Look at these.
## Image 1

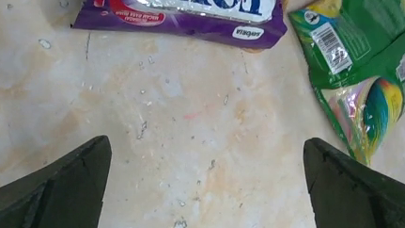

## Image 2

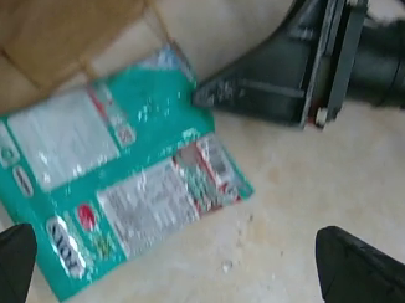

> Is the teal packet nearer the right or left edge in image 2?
left
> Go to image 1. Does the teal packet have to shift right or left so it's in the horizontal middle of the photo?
left
